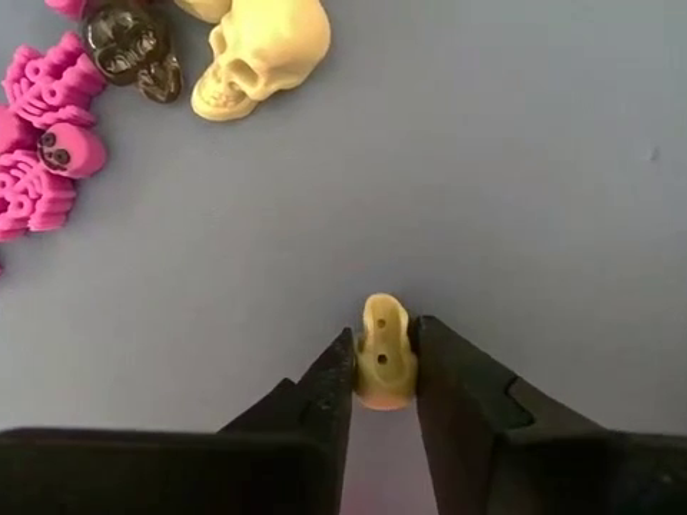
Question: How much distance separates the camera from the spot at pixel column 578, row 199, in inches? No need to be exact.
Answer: 4 in

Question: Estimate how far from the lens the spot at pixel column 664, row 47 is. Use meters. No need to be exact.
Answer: 0.10 m

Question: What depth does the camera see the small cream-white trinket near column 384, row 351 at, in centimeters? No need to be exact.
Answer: 10 cm

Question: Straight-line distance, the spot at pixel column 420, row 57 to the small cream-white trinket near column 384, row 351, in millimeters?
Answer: 65 mm

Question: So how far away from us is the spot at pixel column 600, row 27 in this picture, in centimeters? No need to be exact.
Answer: 10 cm

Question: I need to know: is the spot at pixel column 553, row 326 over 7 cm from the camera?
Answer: yes

